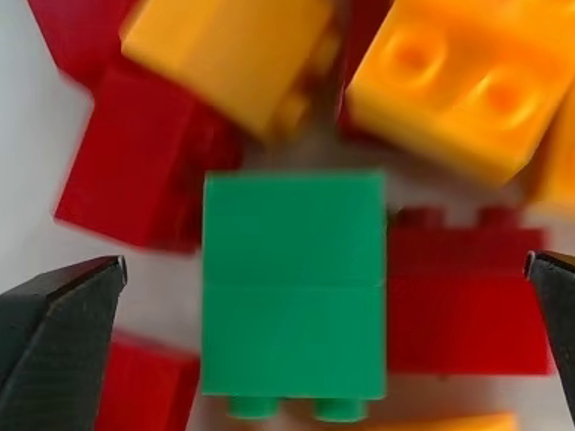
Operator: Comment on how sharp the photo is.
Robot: It's rather blurry and soft.
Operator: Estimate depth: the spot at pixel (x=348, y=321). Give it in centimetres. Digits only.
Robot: 9.6
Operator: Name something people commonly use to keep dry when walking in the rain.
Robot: An umbrella
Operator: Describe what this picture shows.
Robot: Red, green and yellow-orange toy building bricks lie close together on a pale surface, with dark gripper fingers at the left and right edges.
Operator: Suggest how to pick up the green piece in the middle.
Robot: Grip it gently by its flat left and right sides, taking care not to catch the bricks next to it.
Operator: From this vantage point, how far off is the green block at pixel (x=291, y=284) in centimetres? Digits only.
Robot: 9.8
